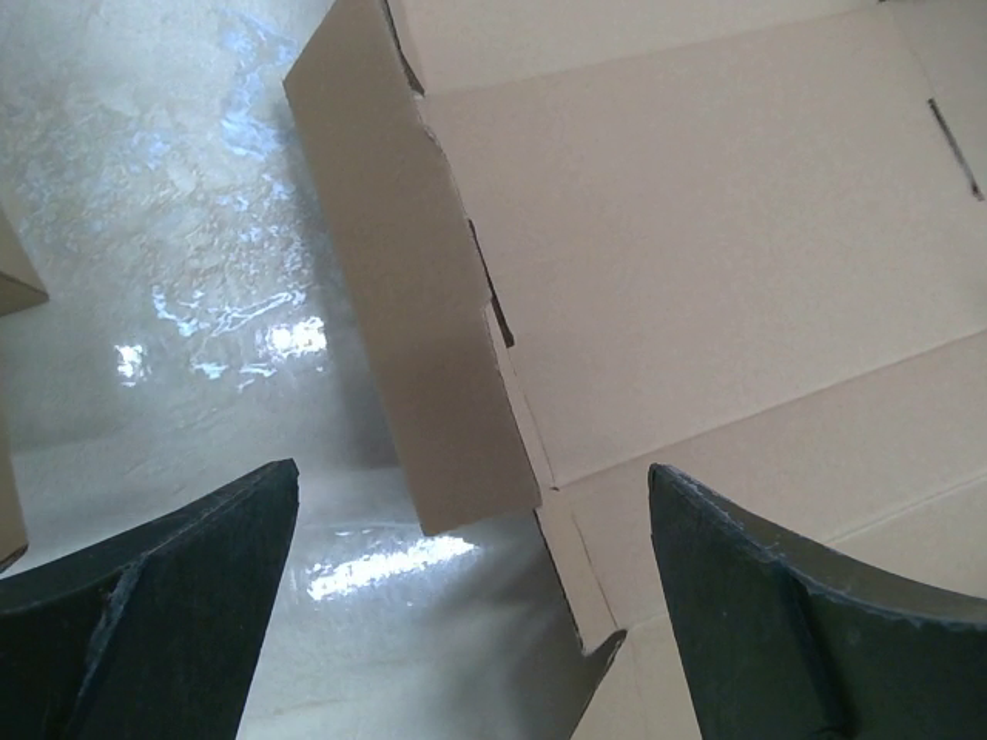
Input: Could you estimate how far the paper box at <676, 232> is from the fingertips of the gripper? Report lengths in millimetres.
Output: Approximately 178 mm.
